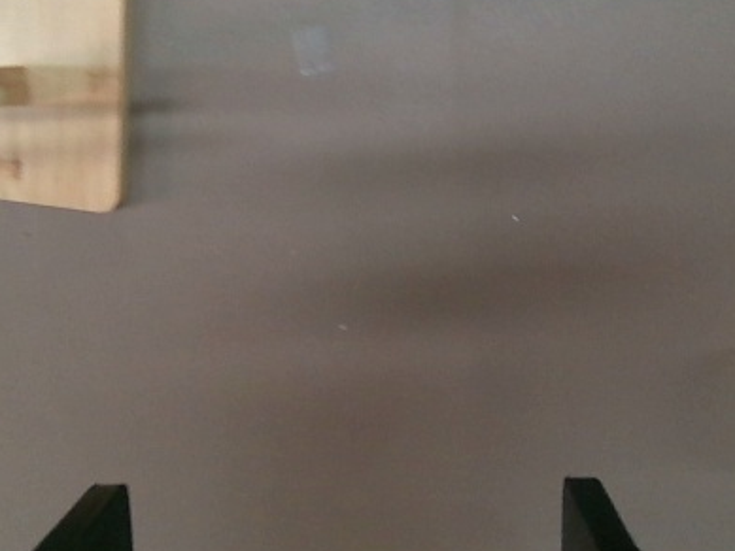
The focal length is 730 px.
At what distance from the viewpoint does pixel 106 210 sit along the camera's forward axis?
518 mm

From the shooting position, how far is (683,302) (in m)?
0.493

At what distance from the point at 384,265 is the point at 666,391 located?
0.714 ft

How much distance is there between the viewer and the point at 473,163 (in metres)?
0.483

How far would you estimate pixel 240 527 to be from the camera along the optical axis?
1.942 ft

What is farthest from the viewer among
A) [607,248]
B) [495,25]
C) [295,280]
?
[295,280]

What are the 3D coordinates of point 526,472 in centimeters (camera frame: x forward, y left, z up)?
(54.5, -11.7, -14.5)

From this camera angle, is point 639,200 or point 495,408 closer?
point 639,200

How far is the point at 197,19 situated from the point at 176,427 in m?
0.302

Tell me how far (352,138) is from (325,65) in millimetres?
51

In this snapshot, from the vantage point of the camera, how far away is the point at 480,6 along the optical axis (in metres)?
0.452

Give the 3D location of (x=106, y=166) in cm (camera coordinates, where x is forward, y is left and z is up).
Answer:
(50.8, 18.0, 7.5)

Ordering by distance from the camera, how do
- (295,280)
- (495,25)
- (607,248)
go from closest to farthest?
(495,25) → (607,248) → (295,280)

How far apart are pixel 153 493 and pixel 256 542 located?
0.291 ft

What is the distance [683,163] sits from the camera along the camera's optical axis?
46.5 centimetres

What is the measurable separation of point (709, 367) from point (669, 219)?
11.1 centimetres

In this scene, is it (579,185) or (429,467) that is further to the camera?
(429,467)

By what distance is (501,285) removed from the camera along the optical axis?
1.659 feet

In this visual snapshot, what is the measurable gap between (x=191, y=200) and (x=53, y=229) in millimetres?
108

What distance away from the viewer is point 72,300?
21.73 inches

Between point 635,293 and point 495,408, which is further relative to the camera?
point 495,408

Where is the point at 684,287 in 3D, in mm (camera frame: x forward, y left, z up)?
(490, -216, -8)

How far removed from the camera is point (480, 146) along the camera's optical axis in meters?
0.478
